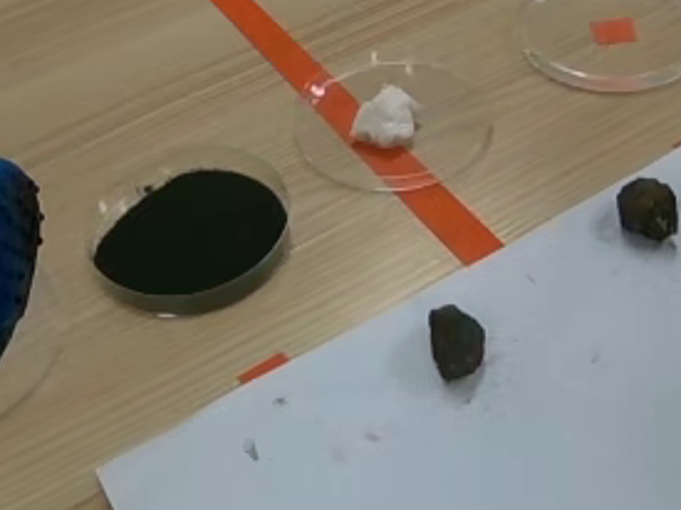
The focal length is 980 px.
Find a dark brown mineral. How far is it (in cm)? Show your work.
Location: (456, 340)
Endpoints: (456, 308), (456, 380)
Apparent size = 380 − 308 = 72 px
True size ≈ 2.6 cm
Distance = focal length × true size ÷ apparent size = 980 × 2.6 ÷ 72 = 35.4 cm
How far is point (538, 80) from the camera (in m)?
0.473
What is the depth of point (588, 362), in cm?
35.7
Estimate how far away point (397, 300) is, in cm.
38.5
